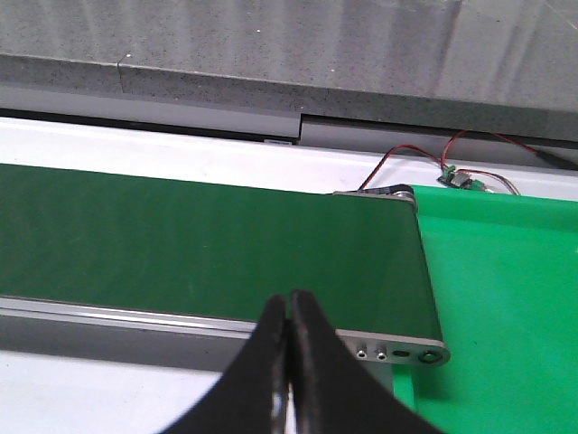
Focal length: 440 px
From the viewpoint of this photo, the spot at pixel column 472, row 132 is 21.5 in away.
From the viewpoint of this photo, the spot at pixel column 332, row 376 is 2.9 in away.
From the viewpoint of this photo, the spot at pixel column 28, row 125 is 22.3 in away.
From the viewpoint of this photo, the spot at pixel column 66, row 261 is 13.0 in away.
From the viewpoint of this photo, the spot at pixel column 470, row 316 is 15.3 in away.
From the viewpoint of this photo, the spot at pixel column 107, row 188 is 15.6 in away.
The spot at pixel column 60, row 142 appears at a camera distance of 21.5 in.
